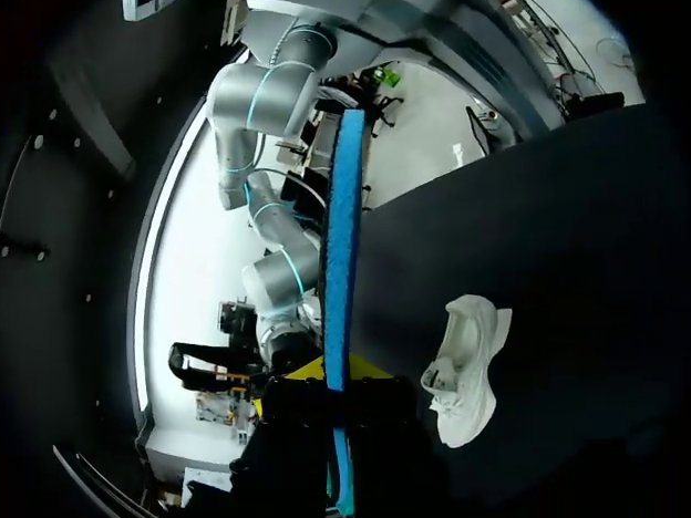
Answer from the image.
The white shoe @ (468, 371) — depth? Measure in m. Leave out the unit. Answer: 0.27
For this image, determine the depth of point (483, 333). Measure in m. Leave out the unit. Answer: 0.29
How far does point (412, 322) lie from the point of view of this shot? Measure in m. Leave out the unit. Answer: 0.55
